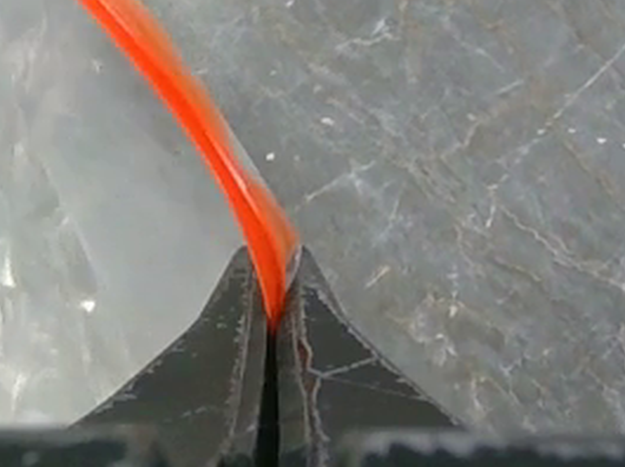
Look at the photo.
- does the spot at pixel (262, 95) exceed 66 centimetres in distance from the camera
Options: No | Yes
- No
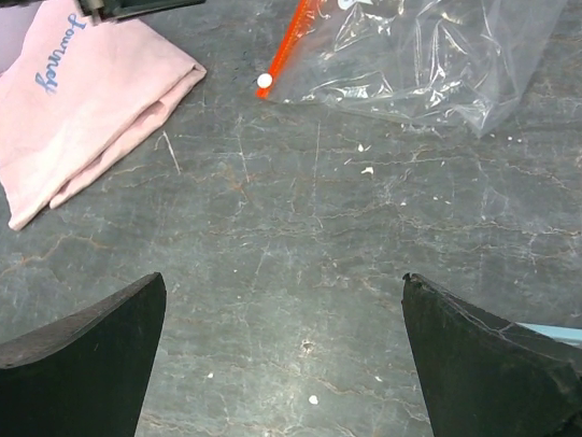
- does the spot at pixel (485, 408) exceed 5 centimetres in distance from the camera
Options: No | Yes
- Yes
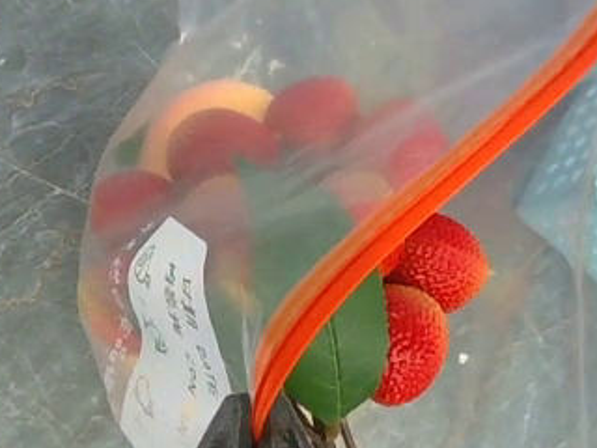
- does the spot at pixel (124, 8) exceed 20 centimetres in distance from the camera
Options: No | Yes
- Yes
